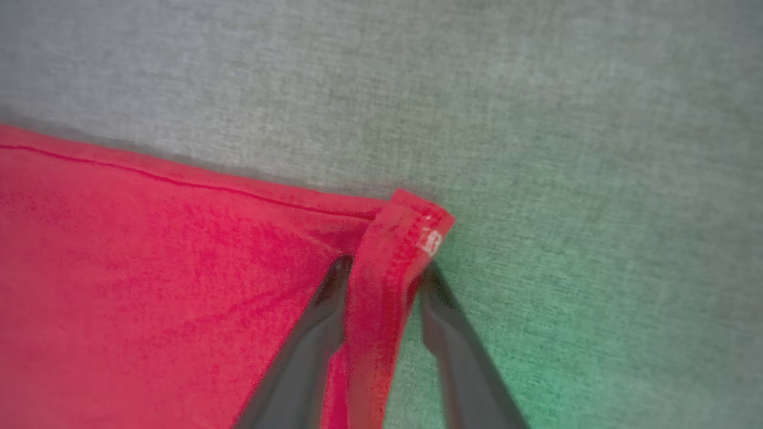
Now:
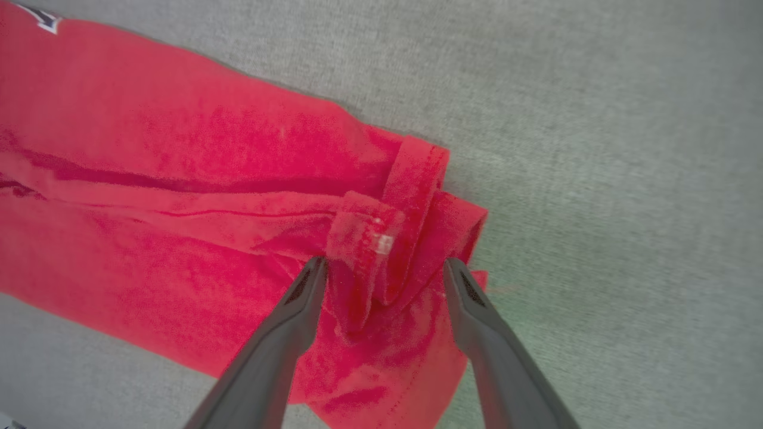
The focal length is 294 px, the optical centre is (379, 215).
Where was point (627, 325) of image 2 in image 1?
out of view
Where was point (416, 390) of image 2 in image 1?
out of view
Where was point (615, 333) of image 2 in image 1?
out of view
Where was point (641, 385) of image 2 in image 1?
out of view
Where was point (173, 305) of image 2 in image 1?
out of view
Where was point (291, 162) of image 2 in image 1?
out of view
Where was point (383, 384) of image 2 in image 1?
out of view
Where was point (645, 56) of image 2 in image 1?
[633, 367]
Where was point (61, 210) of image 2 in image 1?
out of view
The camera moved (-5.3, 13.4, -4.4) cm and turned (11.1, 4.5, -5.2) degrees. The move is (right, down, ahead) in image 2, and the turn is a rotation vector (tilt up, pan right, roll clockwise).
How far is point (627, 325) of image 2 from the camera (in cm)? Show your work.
Same point in image 1: out of view, so can't triangulate
Depth by eye ~ 11.7 cm
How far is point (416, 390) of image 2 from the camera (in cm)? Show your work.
Same point in image 1: out of view, so can't triangulate
Depth by eye ~ 11.5 cm
